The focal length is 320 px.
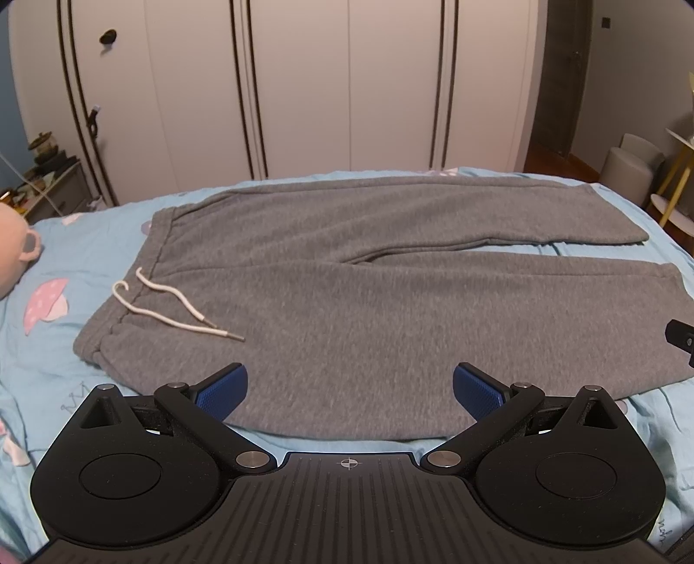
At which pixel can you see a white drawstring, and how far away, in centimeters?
(156, 315), 35.9 centimeters

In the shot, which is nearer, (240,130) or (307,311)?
(307,311)

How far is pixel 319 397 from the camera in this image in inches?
12.25

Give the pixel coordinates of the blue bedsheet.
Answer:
(65,260)

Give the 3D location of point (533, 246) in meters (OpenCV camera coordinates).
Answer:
(0.325, -0.075, 0.506)

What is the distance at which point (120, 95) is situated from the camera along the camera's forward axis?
1.06 m

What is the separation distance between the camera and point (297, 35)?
1.08 metres

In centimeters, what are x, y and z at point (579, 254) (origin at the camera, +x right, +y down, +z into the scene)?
(43.4, -6.5, 49.7)

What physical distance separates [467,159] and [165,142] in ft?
5.11

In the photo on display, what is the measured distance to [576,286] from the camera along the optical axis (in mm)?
409

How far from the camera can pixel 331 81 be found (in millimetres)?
1249

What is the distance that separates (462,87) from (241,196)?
50.17 inches

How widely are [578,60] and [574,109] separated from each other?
48.2 cm

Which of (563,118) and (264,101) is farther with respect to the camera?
(563,118)

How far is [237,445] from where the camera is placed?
0.07 meters

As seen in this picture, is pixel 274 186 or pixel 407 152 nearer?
pixel 274 186

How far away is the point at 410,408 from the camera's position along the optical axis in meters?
0.30

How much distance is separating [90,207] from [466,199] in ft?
5.45

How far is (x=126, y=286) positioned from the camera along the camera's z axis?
0.40 metres

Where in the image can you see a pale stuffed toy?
[16,248]
